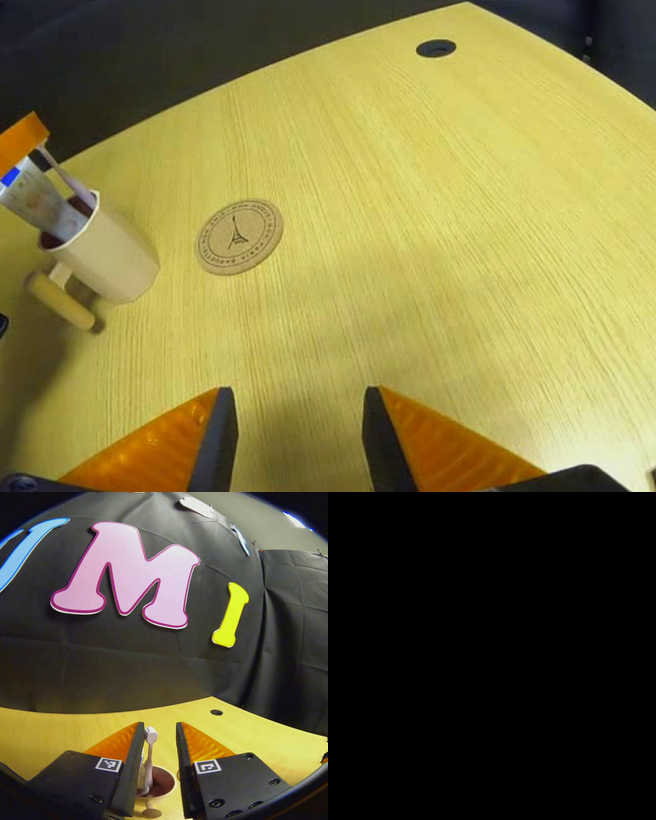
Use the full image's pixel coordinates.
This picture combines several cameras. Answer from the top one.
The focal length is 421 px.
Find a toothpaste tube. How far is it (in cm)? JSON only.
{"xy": [37, 201], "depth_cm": 31.8}
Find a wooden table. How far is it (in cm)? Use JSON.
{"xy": [499, 253], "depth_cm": 27.9}
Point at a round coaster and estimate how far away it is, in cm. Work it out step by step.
Position in the image: (239, 236)
Edges: (197, 258), (280, 216)
Size in pixels = √((280 - 197)² + (258 - 216)²) = 93 px
True size ≈ 9.2 cm
Depth = focal length · true size / size in pixels = 421 · 9.2 / 93 = 41.6 cm
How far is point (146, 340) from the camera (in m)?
0.348
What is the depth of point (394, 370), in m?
0.252
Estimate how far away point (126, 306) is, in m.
0.386
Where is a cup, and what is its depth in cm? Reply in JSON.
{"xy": [109, 256], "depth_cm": 35.2}
